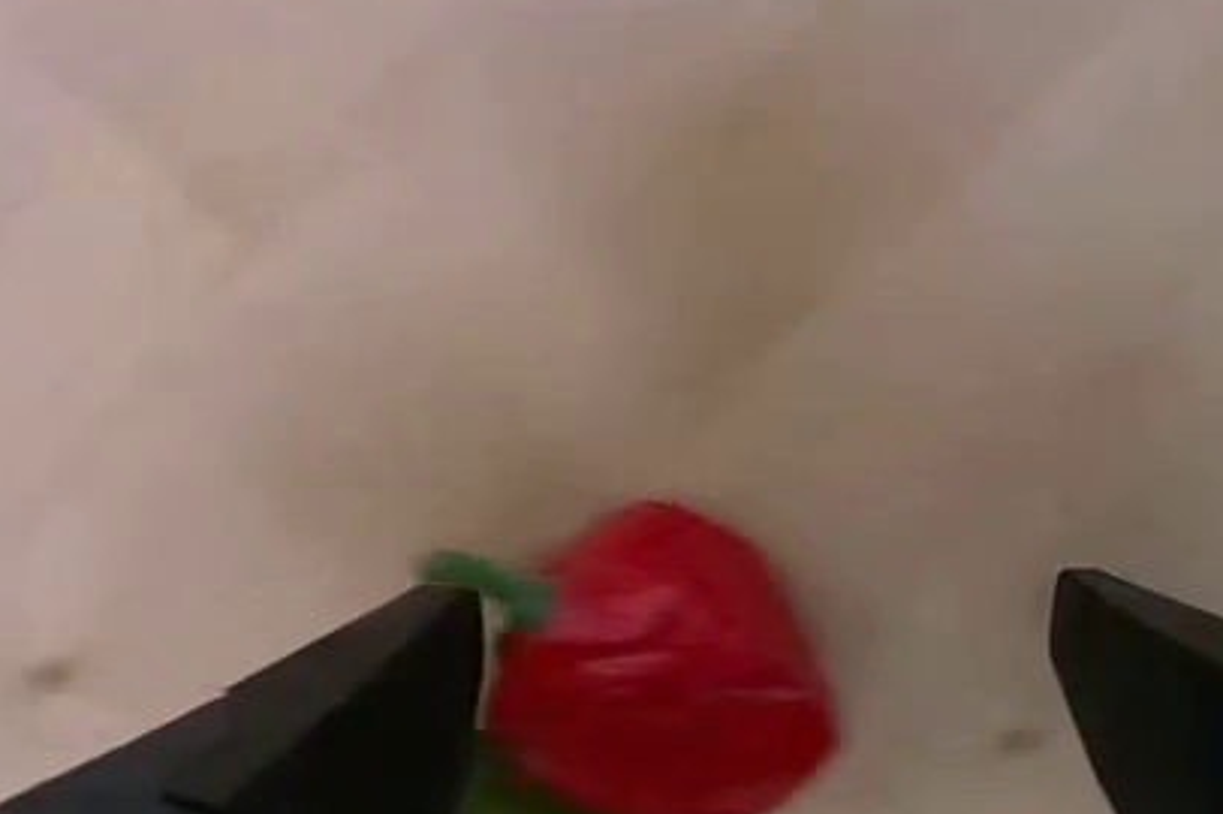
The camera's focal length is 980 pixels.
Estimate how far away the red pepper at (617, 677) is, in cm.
10.3
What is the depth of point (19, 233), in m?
0.103
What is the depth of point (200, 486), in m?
0.111
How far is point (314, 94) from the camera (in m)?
0.099
